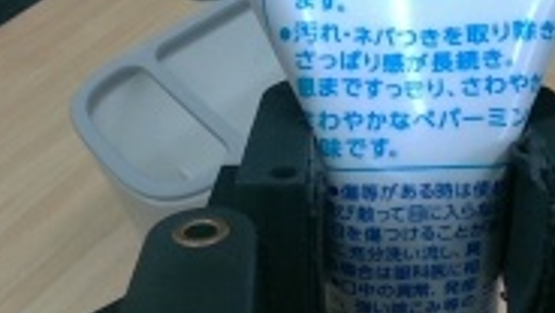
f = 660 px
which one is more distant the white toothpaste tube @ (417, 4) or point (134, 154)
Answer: That's point (134, 154).
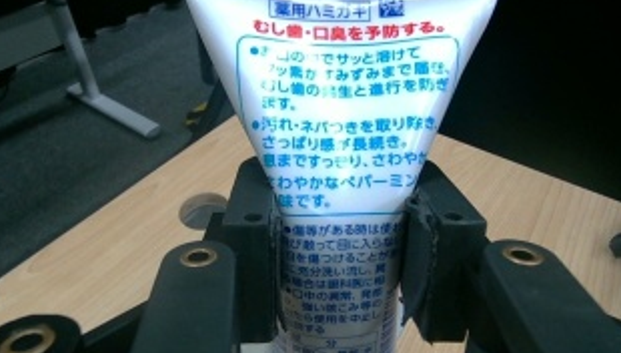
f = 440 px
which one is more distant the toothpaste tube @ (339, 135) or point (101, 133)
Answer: That's point (101, 133).
